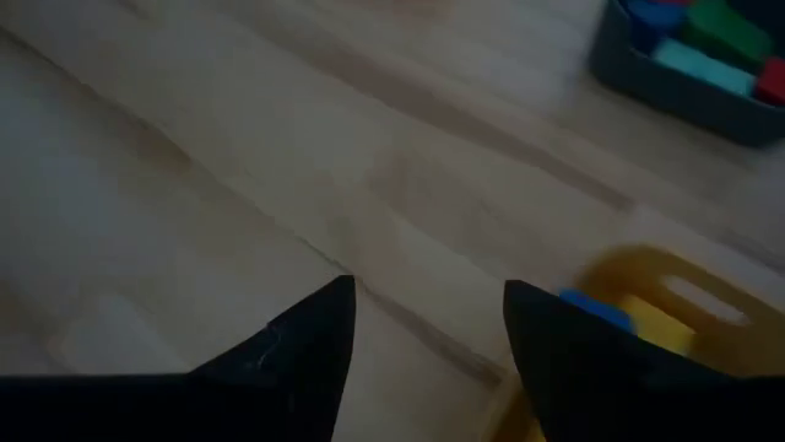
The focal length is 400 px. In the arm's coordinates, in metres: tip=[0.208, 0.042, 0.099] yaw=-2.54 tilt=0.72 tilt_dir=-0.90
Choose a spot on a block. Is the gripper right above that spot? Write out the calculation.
Block: pixel (734, 42)
Going straight down, the gripper lands at: (429, 334)
Gap right in the picture ~ 0.202 m
Gap up in the picture ~ 0.181 m
Picture right, in the arm's axes = (cos(yaw), sin(yaw)) = (cos(-2.54), sin(-2.54)) = (-0.824, -0.566)
Picture up, in the arm's axes = (-sin(yaw), cos(yaw)) = (0.566, -0.824)
Move = gap right * picture right + gap up * picture up = 0.202 * (-0.824, -0.566) + 0.181 * (0.566, -0.824) = (-0.064, -0.263) m
Goal = tip + move = (0.208, 0.042) + (-0.064, -0.263) = (0.144, -0.221) m
Distance to move = sqrt((-0.064)**2 + (-0.263)**2) = 0.271 m
Lined up (within 0.02 m)? 0.271 >= 0.02, so no
